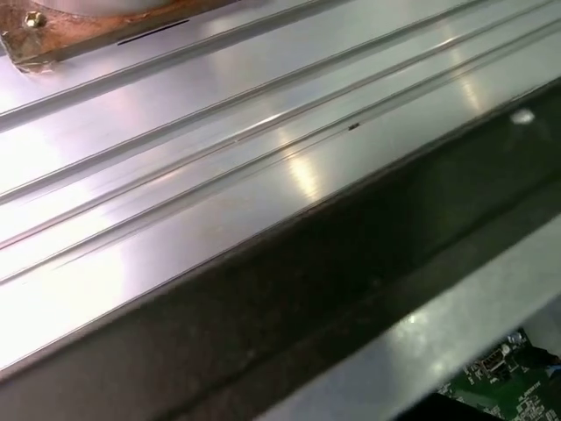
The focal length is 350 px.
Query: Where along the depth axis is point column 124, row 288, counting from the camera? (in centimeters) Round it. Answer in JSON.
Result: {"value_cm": 19}
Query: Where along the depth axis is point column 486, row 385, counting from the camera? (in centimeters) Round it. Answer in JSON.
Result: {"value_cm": 19}
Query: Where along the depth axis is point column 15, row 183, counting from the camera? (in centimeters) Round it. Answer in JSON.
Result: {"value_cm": 18}
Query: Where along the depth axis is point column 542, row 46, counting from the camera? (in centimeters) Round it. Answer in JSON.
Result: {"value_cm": 26}
